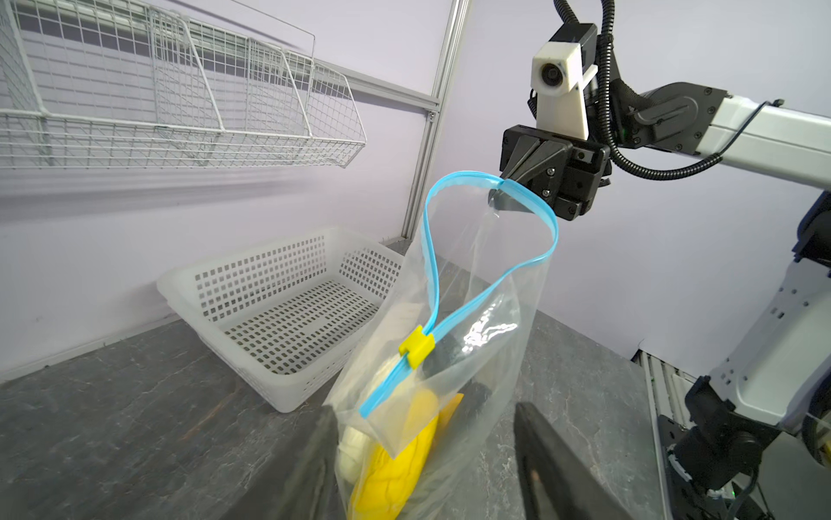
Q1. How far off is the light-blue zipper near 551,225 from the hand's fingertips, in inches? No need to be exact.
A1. 7 inches

